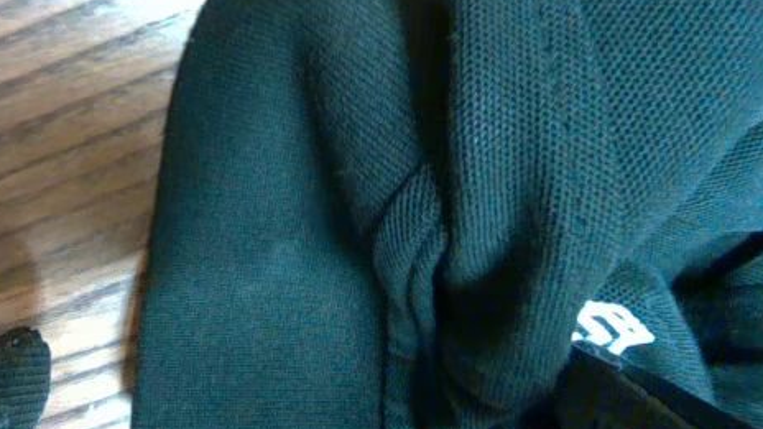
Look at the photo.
> Without moving the cloth at <499, 129>, would the gripper need to be moved left to get in line with it? Yes or no?
No
> To keep away from the small white logo at <609, 327>, should the gripper head left or head right?
left
> Which way in the image, up or down, should the robot move the cloth at <499, 129> to put it at the small white logo at <609, 327>?
down
